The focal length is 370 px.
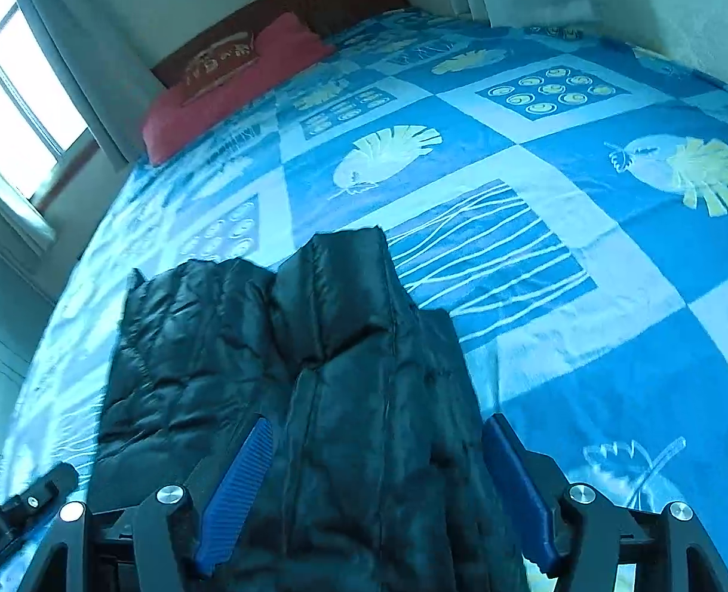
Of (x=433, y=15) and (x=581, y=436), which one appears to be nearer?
(x=581, y=436)

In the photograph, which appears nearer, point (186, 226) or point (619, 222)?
point (619, 222)

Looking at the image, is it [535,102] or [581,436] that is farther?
[535,102]

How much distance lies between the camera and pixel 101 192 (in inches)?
63.74

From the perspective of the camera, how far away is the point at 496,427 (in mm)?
93

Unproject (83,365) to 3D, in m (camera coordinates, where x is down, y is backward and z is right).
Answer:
(0.098, -0.455, -0.452)

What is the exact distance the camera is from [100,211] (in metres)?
1.68

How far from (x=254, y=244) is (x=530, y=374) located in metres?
0.33

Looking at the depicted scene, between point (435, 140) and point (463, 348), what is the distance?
0.901 feet

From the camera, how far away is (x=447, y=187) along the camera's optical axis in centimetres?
32.0

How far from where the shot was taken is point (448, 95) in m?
0.46

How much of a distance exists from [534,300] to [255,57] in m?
1.39

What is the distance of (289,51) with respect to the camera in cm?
111.8

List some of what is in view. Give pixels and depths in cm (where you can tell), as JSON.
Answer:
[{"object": "blue patterned bedspread", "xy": [647, 229], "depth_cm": 19.9}, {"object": "window", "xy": [2, 92]}, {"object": "wooden headboard", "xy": [283, 2]}, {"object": "jacket", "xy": [319, 396]}]

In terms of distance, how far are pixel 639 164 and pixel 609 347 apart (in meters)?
0.19

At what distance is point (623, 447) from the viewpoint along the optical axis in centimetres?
13.8

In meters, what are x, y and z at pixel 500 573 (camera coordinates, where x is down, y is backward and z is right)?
(0.119, -0.117, 0.058)

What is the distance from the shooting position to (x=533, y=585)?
118mm
